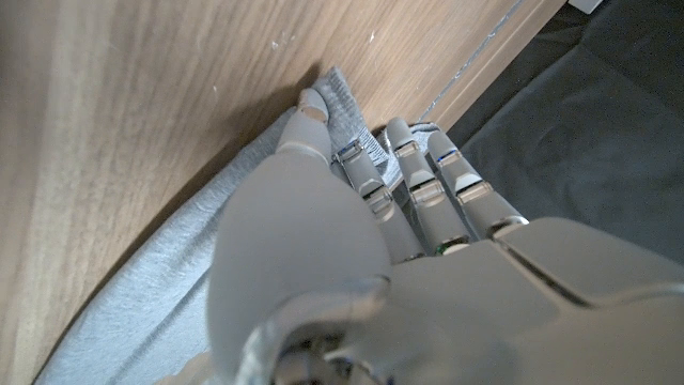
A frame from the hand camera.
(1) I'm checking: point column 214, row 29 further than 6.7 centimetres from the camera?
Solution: Yes.
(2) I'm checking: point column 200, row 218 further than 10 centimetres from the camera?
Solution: Yes.
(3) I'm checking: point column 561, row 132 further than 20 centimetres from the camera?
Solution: Yes.
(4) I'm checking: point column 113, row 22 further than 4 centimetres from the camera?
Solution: Yes.
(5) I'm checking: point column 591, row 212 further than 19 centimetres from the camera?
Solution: Yes.
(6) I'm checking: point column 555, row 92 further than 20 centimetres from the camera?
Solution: Yes.
